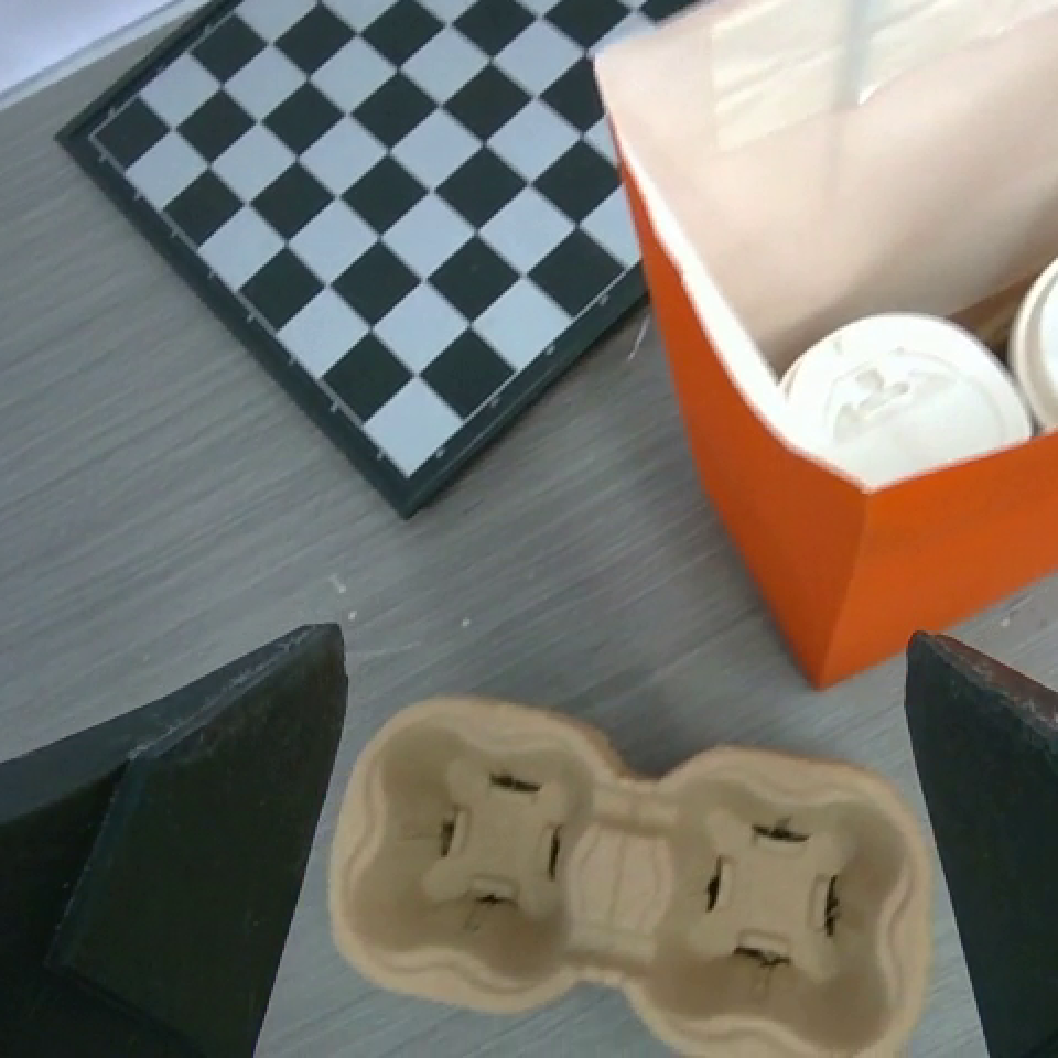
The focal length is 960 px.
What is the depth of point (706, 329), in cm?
18.4
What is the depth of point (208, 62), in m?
0.520
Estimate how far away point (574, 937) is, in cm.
33.6
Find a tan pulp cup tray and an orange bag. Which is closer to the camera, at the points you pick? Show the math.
Tan pulp cup tray: at (719, 887), depth ≈ 36.8 cm
Orange bag: at (876, 153), depth ≈ 26.5 cm
Depths: 26.5 < 36.8
Closer: orange bag
